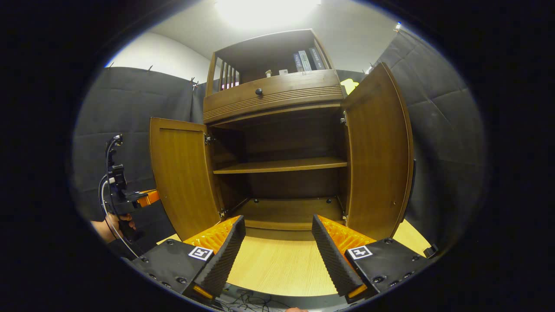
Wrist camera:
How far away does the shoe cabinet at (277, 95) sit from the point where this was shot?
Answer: The shoe cabinet at (277, 95) sits about 43.6 cm away.
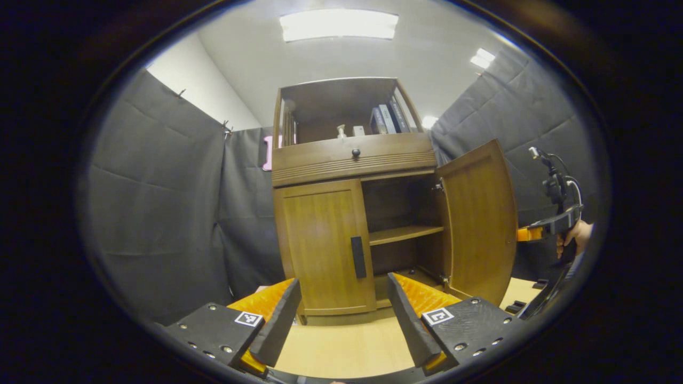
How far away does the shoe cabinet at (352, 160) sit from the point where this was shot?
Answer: The shoe cabinet at (352, 160) sits about 55.2 cm away.
